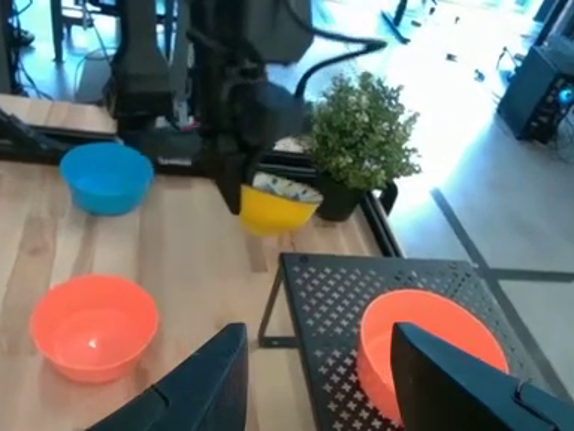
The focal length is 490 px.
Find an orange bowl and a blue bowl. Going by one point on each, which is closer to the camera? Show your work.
Orange bowl: pixel (96, 313), depth ≈ 52.5 cm
Blue bowl: pixel (105, 171), depth ≈ 69.4 cm
Depths: 52.5 < 69.4
Answer: orange bowl
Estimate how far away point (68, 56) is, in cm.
276.0
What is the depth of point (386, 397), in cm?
35.5
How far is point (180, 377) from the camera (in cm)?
7.7
